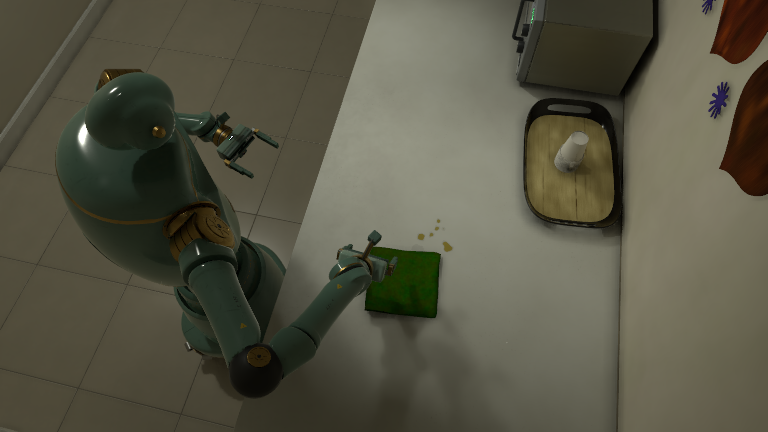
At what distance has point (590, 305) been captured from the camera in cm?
134.0

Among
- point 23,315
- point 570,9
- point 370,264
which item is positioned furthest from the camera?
point 23,315

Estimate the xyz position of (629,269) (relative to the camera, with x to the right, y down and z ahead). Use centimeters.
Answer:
(64.1, 14.0, 131.9)

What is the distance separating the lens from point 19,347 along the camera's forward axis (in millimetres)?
2143

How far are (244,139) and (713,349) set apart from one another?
1237 mm

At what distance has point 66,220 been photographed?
2.412m

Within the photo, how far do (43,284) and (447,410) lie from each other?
198.3 centimetres

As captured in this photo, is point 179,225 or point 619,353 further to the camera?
point 619,353

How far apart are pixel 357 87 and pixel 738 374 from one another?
1304mm

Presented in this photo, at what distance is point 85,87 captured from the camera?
278.4cm

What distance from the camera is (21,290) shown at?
2.258 m

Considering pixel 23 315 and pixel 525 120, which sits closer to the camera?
pixel 525 120

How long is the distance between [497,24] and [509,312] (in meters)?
1.056

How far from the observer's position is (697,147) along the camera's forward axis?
106.9cm

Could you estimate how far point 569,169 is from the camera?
1.505 meters

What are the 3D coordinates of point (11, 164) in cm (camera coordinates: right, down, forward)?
(-189.2, -26.2, 256.7)

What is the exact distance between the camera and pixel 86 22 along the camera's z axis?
292.3cm

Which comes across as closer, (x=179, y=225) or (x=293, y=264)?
(x=179, y=225)

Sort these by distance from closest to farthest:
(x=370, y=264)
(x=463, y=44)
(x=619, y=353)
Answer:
(x=370, y=264) → (x=619, y=353) → (x=463, y=44)

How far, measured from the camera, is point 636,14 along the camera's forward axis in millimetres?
1445

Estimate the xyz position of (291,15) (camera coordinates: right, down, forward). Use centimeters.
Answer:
(-54.7, -118.6, 298.9)

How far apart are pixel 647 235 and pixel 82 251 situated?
2319 millimetres

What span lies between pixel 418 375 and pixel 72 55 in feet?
9.107
